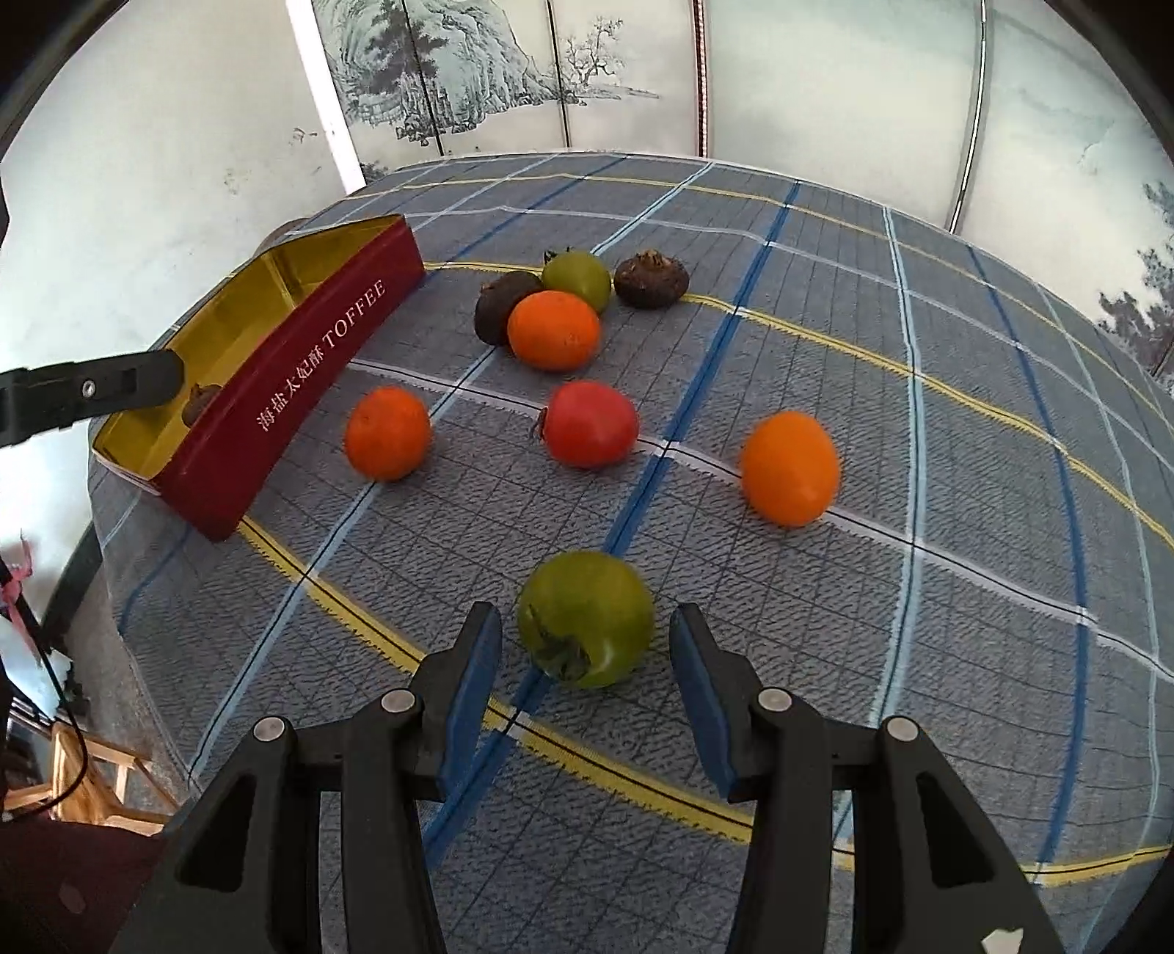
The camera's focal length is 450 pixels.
<question>From this photo, how wide is the red tomato at pixel 588,425, in millimeters? No need to be exact.</question>
<answer>33</answer>
<question>Width of the green fruit at pixel 585,607 please. Report lengths in millimeters. No need to be exact.</question>
<answer>35</answer>
<question>Which is farther from the spot the photo was taken from, the green fruit at pixel 585,607 or the red tomato at pixel 588,425?</question>
<answer>red tomato</answer>
